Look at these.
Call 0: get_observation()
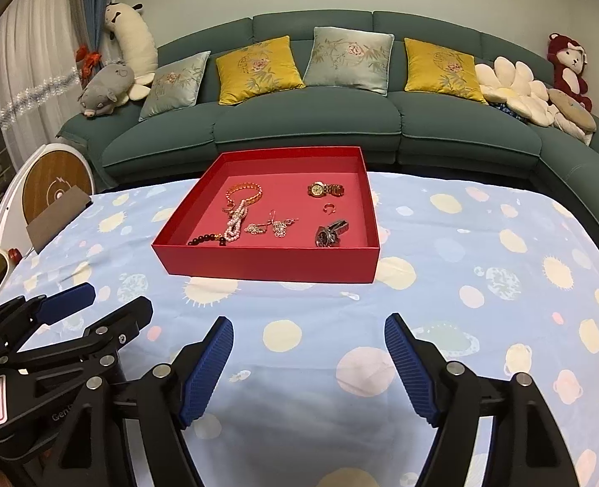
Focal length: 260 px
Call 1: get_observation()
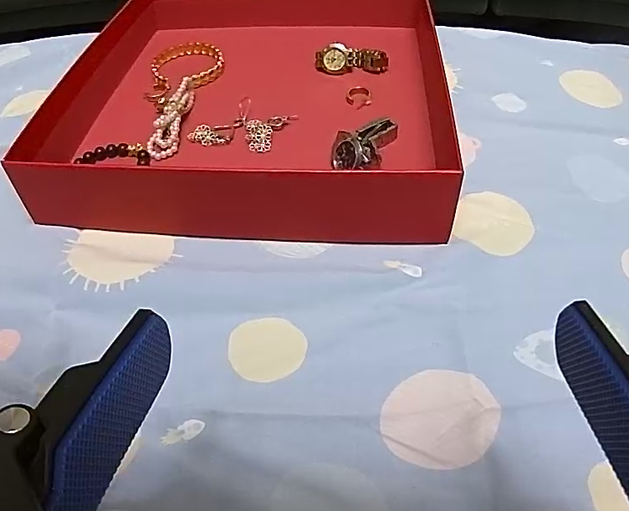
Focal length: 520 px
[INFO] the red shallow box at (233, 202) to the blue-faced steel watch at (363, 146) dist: 8.6 centimeters.
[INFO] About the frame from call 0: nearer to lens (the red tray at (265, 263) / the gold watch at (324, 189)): The red tray.
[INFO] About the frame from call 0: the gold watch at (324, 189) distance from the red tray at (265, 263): 17.2 centimeters.
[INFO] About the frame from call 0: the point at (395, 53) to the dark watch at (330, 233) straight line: 130.2 centimeters.
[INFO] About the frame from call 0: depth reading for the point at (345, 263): 23.3 centimeters.
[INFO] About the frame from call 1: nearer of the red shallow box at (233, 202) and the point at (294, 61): The red shallow box at (233, 202).
